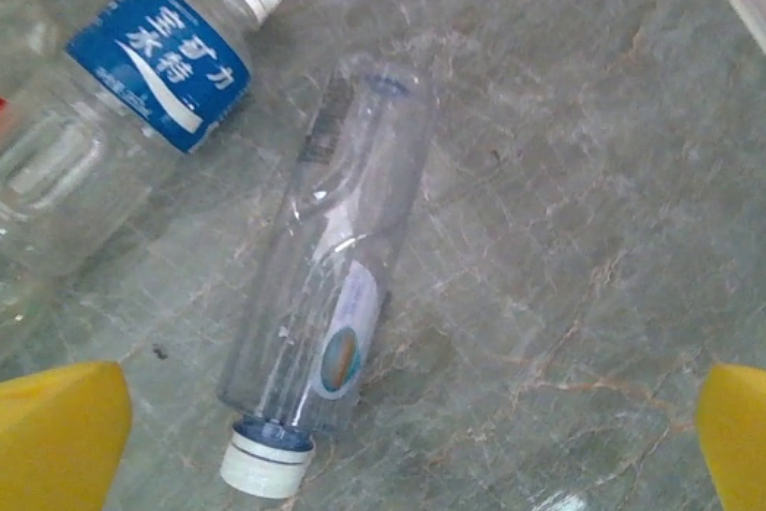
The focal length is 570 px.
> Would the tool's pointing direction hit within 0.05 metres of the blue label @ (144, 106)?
no
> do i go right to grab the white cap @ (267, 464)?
no
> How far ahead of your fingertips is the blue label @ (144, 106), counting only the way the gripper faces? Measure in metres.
~0.148 metres
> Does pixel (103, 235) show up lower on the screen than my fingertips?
no
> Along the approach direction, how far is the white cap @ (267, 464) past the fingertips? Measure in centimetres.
~7.7 centimetres
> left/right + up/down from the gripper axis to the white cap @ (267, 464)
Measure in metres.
left: 0.056 metres; down: 0.121 metres
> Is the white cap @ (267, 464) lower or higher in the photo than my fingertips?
lower
